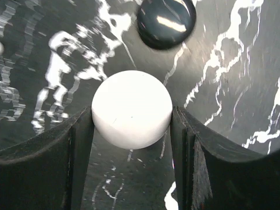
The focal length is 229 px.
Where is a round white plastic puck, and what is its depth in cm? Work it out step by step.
Location: (132, 109)
Edge pixels: (91, 109), (172, 109)
Apparent size = 172 - 91 = 81 px
Actual size ~ 4.8 cm
Distance from the camera = focal length * actual size / apparent size = 229 * 4.8 / 81 = 13.6 cm
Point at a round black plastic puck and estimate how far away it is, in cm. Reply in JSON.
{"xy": [166, 19], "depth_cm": 17.9}
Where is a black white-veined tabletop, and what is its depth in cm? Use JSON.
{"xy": [261, 48], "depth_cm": 19.7}
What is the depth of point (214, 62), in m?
0.20
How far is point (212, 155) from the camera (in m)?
0.07
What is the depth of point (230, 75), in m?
0.20
